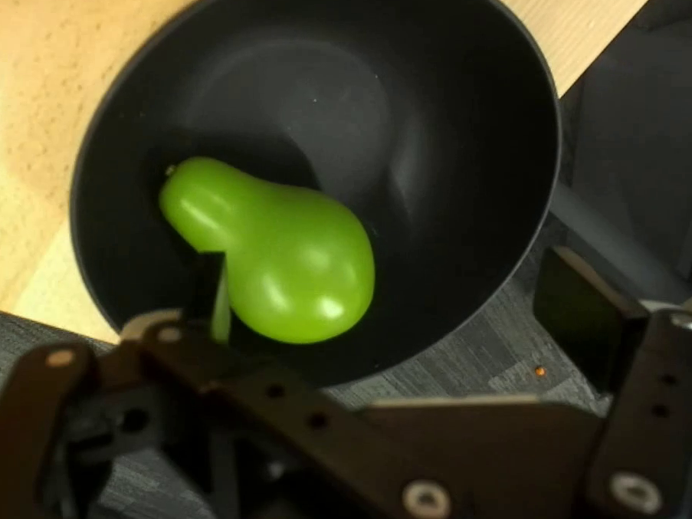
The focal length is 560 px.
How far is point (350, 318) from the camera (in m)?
0.23
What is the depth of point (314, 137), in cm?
24.3
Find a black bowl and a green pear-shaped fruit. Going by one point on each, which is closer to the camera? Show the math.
Black bowl: at (463, 169), depth ≈ 24.1 cm
Green pear-shaped fruit: at (302, 261), depth ≈ 21.0 cm
Compare the depths: 21.0 < 24.1
Closer: green pear-shaped fruit
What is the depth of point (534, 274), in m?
1.65
